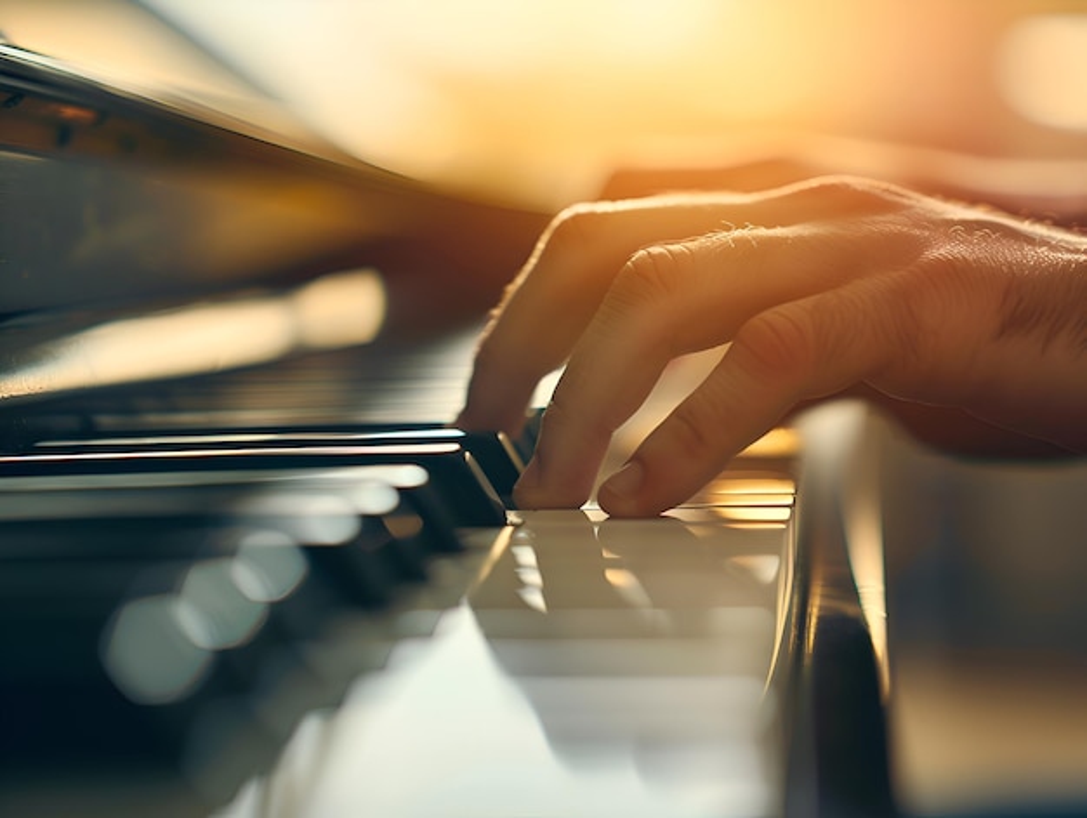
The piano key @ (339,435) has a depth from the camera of 371 mm.
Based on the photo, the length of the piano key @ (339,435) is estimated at 93 mm.
